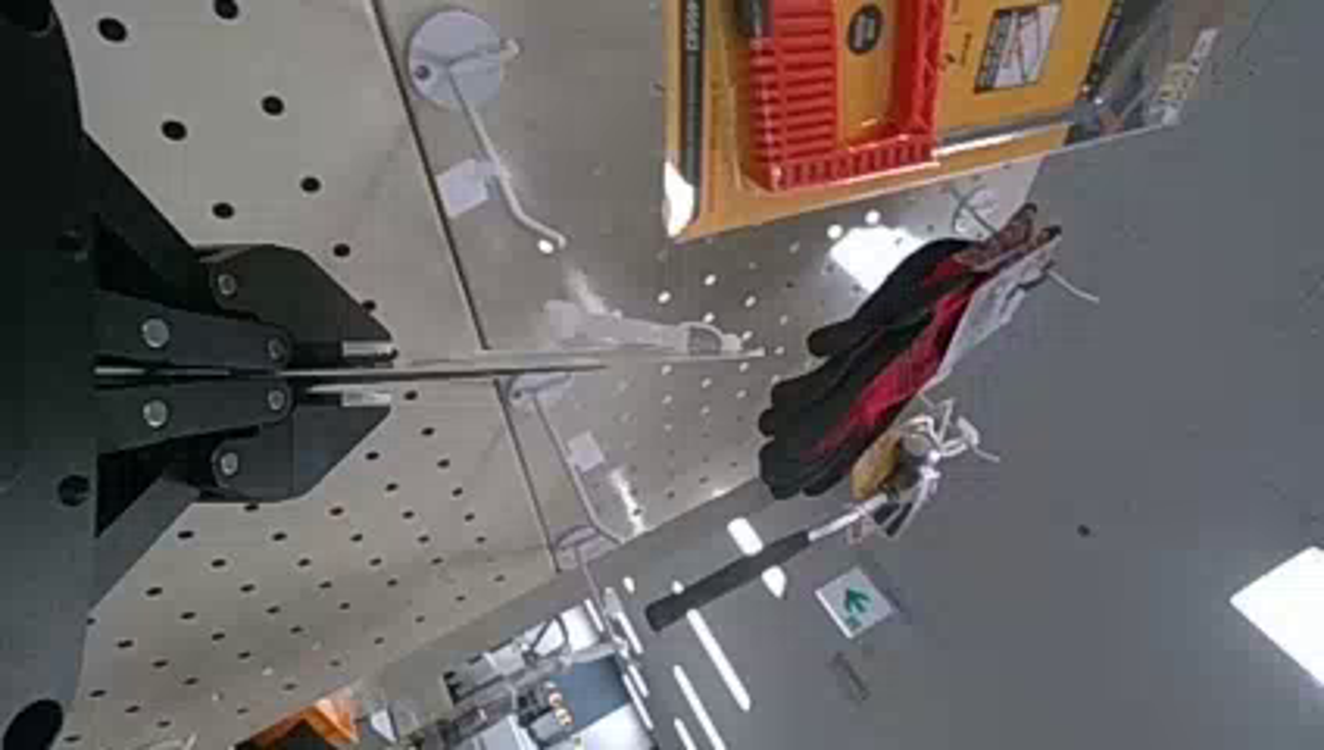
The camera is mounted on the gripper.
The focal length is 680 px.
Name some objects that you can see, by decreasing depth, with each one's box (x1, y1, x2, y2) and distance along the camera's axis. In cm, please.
- white metal pegboard hook: [943, 184, 1102, 306]; 46.1 cm
- white metal pegboard hook: [409, 9, 568, 253]; 23.2 cm
- red plastic tool: [746, 0, 946, 191]; 19.9 cm

